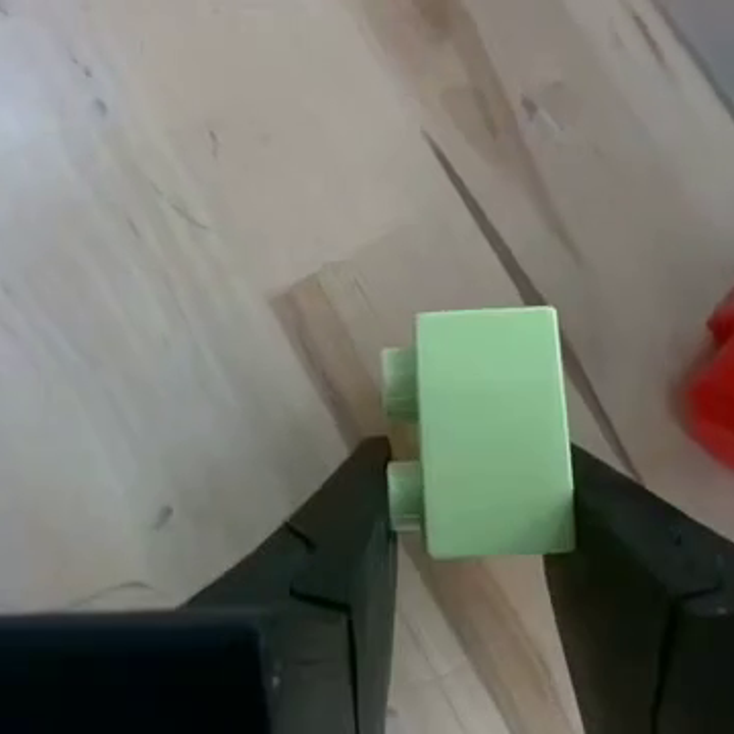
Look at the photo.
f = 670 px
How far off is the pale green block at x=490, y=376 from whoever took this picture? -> 8.9 centimetres
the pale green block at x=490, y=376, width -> 2.0 centimetres
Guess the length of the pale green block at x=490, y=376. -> 3.2 centimetres
